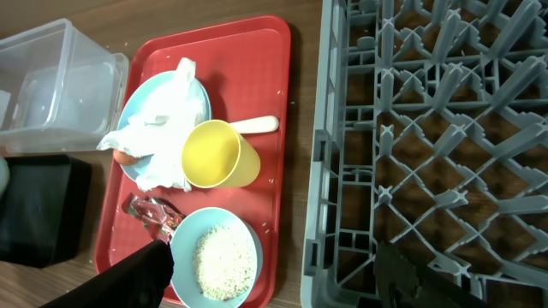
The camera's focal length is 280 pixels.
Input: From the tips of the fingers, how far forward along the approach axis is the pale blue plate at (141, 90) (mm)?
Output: 389 millimetres
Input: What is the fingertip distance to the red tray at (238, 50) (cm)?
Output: 38.7 centimetres
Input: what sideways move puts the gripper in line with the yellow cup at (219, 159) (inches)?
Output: left by 2.7 inches
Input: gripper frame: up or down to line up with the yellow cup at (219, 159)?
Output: down
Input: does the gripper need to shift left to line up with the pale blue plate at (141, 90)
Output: yes
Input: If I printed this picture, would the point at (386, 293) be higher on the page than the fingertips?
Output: no
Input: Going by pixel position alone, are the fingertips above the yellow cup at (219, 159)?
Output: no
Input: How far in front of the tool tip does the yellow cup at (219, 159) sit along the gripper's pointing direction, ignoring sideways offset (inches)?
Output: 9.9 inches
